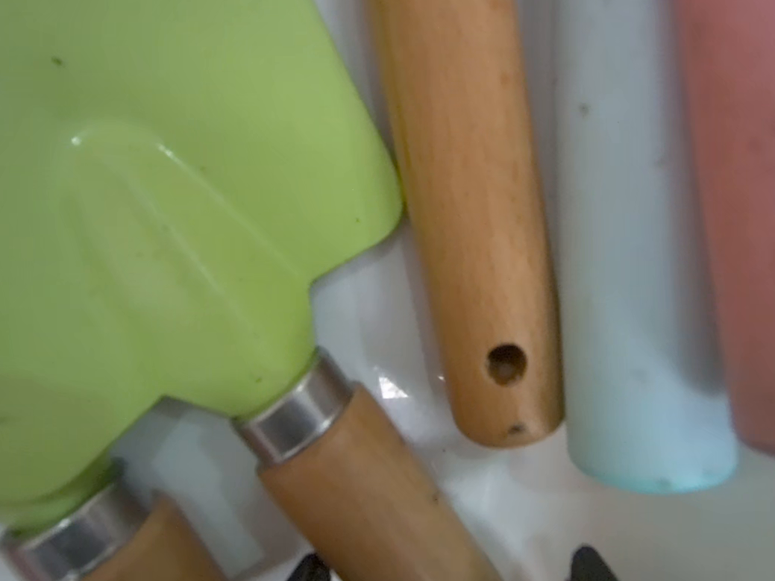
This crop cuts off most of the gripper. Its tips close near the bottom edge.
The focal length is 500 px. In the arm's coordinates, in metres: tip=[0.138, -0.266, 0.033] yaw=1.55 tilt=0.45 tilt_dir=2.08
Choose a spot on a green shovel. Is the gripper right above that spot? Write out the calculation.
Green shovel: pixel (404, 529)
Going straight down, the gripper lands at: (450, 573)
Error right in the image ≈ -0.009 m
Error up in the image ≈ 0.014 m
Image right, in the arm's axes = (cos(yaw), sin(yaw)) = (cos(1.55), sin(1.55)) = (0.021, 1.000)
Image up, in the arm's axes = (-sin(yaw), cos(yaw)) = (-1.000, 0.021)
Move = error right · image right + error up · image up = -0.009 · (0.021, 1.000) + 0.014 · (-1.000, 0.021) = (-0.014, -0.009) m
Goal = tip + move = (0.138, -0.266) + (-0.014, -0.009) = (0.124, -0.275) m
Distance to move = √((-0.014)² + (-0.009)²) = 0.017 m
Lined up (within 0.02 m)? 0.017 < 0.02, so yes
